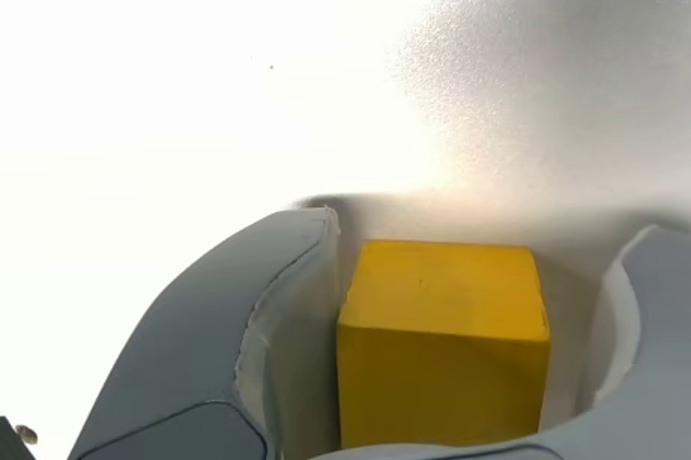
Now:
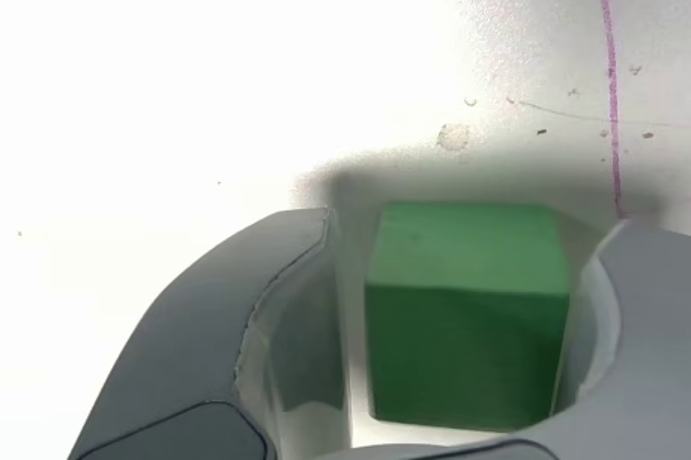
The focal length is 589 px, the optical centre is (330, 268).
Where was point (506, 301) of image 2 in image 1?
moved
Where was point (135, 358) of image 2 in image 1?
on the gripper
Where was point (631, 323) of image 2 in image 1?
moved
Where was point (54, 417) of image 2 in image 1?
out of view
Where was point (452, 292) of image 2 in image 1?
moved
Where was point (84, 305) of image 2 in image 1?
out of view
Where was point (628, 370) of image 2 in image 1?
moved
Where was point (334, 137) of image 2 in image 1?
out of view
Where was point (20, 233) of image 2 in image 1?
out of view
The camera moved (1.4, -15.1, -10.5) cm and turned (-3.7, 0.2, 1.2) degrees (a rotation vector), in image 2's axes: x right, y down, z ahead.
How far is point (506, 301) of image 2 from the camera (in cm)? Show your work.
Match in image 1: it moved, so can't triangulate
Depth ≈ 11.0 cm
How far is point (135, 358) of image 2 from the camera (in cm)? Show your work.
Match in image 1: it moves with the camera, so can't triangulate
Depth ≈ 8.3 cm
